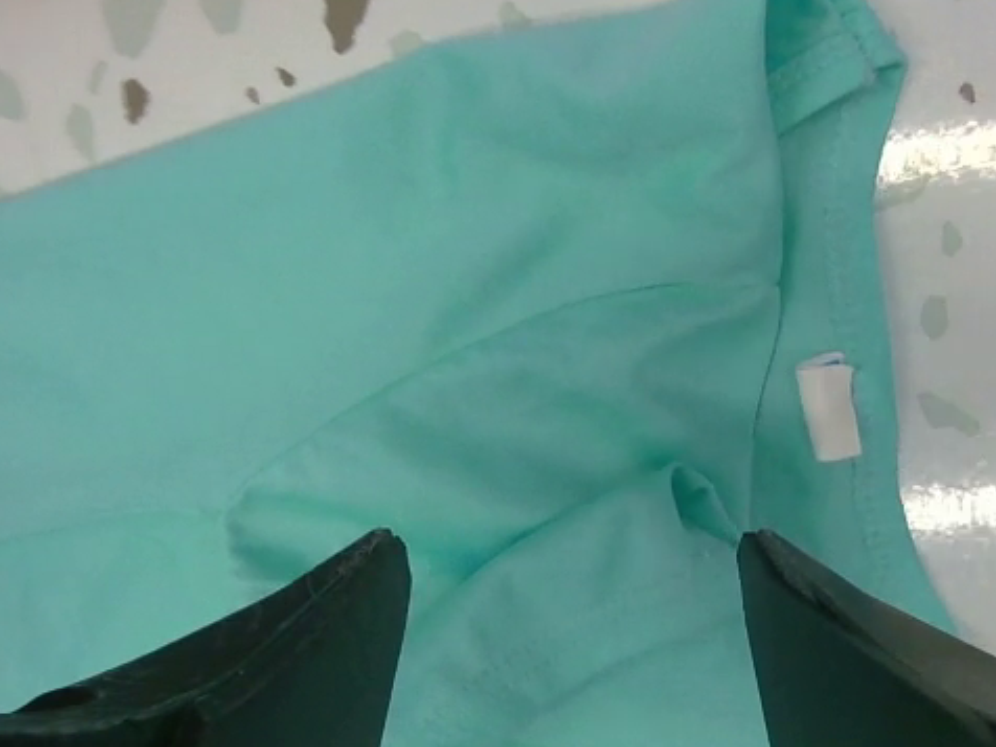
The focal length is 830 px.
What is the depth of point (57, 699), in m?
0.076
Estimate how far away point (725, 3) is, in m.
0.206
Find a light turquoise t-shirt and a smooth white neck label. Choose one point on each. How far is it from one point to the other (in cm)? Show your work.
Light turquoise t-shirt: pixel (488, 300), depth ≈ 23.7 cm
Smooth white neck label: pixel (823, 375), depth ≈ 22.4 cm
Difference across the image ≈ 9.5 cm
Depth difference = 23.7 - 22.4 = 1.3 cm
Straight-line distance = √(difference across the image² + depth difference²) = √(9.5² + 1.3²) = 9.6 cm
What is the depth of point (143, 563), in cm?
27.9
